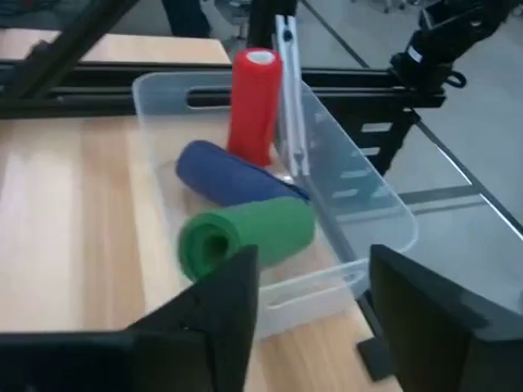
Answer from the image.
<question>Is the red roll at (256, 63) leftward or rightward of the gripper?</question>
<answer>left</answer>
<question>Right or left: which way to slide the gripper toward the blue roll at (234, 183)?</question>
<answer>left</answer>
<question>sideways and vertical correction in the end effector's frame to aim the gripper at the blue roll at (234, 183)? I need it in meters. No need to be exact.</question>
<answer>left by 0.05 meters / down by 0.02 meters</answer>
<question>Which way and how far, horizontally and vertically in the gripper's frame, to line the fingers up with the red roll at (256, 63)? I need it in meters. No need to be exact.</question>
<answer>left by 0.03 meters / up by 0.06 meters</answer>
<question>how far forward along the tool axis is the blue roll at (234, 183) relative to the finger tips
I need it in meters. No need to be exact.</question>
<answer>approximately 0.15 meters</answer>
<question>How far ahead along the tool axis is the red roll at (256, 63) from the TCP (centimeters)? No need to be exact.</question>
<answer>approximately 18 centimeters</answer>
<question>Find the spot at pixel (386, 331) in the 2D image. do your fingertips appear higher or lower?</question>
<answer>higher</answer>
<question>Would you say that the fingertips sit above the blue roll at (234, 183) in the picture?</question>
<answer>no</answer>
